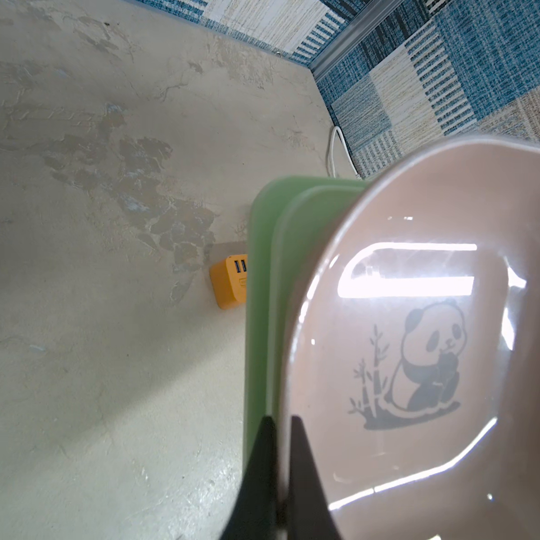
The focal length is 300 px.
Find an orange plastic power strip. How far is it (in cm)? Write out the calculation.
Location: (227, 272)
Edge pixels: (228, 257), (228, 308)
Apparent span = 308 − 257 = 51 px
True span ≈ 5.1 cm
Distance from the camera = focal length × true span ÷ apparent span = 300 × 5.1 ÷ 51 = 30.0 cm
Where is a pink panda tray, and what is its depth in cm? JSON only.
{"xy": [467, 330], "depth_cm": 12.9}
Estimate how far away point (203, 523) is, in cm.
25.0
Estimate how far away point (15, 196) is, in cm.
22.8
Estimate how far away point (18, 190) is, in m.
0.231
